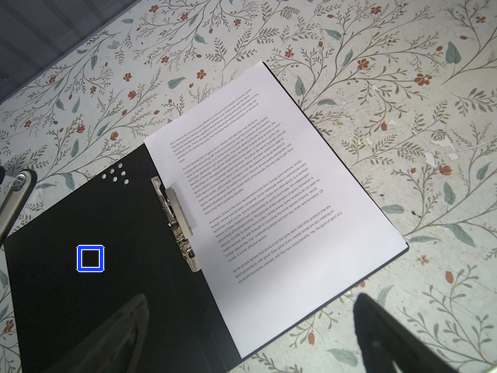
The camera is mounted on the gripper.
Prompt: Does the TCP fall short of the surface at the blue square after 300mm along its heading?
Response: Nope.

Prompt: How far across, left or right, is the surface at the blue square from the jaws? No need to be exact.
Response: 223mm to the left.

